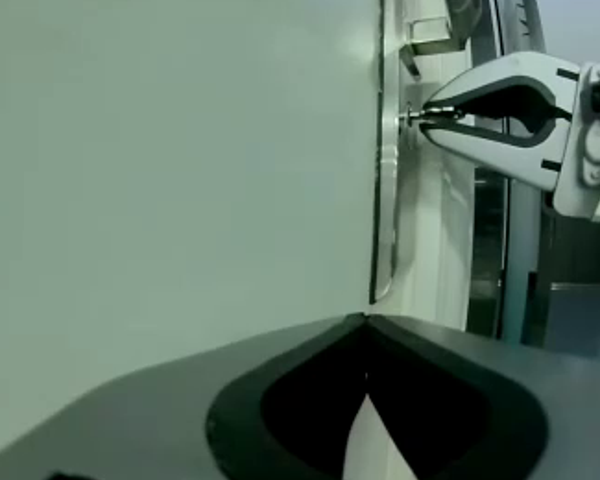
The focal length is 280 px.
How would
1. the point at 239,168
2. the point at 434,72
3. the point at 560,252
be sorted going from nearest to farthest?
1. the point at 239,168
2. the point at 434,72
3. the point at 560,252

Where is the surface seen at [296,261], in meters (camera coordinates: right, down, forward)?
(-0.002, 0.009, 0.118)

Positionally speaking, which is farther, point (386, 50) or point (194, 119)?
point (386, 50)

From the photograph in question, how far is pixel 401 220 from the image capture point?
0.683ft

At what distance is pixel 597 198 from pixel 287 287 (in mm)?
198

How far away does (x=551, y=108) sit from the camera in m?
0.123

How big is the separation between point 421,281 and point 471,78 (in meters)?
0.182

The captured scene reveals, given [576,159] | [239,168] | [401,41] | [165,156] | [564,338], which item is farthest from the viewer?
[564,338]

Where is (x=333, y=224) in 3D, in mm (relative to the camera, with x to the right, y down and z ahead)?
(16, -7, 138)

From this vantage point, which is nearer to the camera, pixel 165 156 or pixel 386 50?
pixel 165 156

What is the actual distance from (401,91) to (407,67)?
0.026 meters

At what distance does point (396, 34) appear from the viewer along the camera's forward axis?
0.504 feet

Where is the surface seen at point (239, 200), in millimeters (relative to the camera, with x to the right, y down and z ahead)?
(-20, -12, 91)

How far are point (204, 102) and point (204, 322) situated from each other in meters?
0.064

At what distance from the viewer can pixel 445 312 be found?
26.4 cm

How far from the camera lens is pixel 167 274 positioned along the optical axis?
0.075 meters

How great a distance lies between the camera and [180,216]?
76mm

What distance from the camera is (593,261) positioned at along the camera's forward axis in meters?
1.967

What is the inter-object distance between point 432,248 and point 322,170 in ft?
0.539

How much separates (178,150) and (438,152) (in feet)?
0.741

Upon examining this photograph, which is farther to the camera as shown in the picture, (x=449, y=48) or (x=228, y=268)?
(x=449, y=48)

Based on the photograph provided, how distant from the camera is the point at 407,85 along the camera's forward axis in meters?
0.177

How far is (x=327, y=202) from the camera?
131mm
